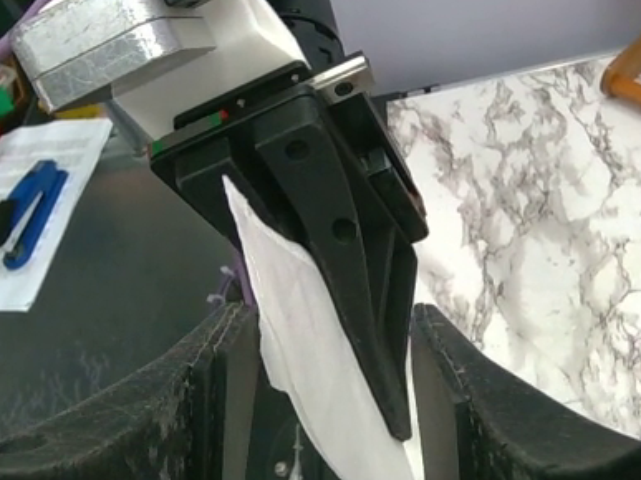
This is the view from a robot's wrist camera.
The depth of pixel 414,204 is 25.8 cm.
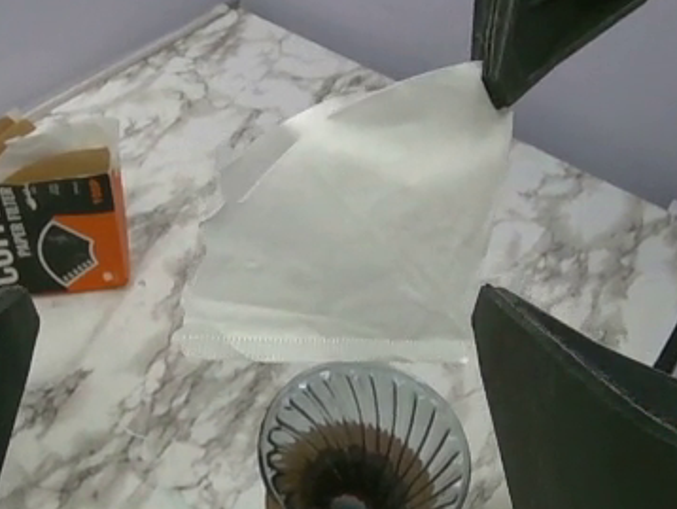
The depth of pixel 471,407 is 65.2 cm.
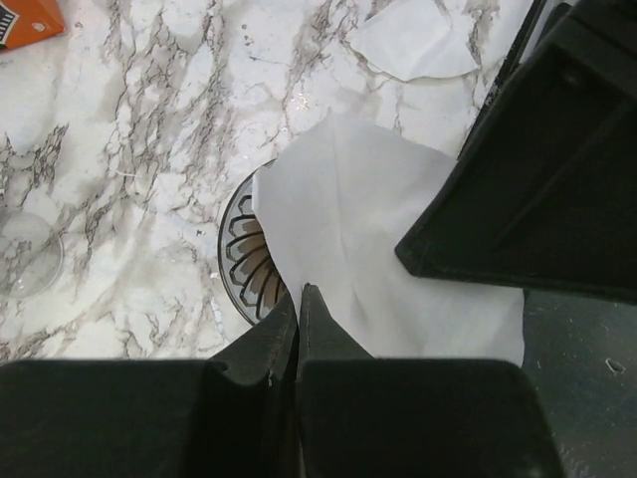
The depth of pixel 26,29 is 36.9 cm.
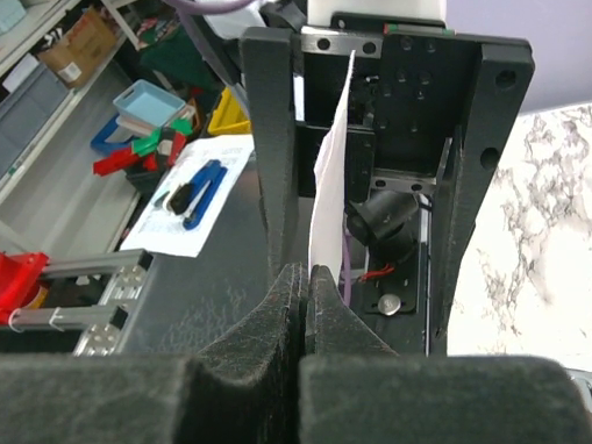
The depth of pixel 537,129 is 66.4 cm.
